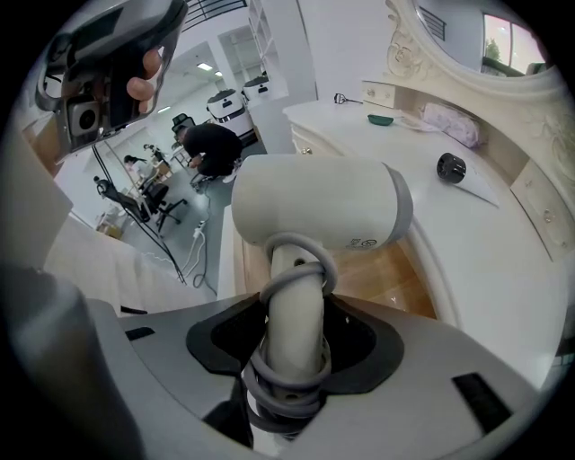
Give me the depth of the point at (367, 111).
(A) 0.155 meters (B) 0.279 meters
B
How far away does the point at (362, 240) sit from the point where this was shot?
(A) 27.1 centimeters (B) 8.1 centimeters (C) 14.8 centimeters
B
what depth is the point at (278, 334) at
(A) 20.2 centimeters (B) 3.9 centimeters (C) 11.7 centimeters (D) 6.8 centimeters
D
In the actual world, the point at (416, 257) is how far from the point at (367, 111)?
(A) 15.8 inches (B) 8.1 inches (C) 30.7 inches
A
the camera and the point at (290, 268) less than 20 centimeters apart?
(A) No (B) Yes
B
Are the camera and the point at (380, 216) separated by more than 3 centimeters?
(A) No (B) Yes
B
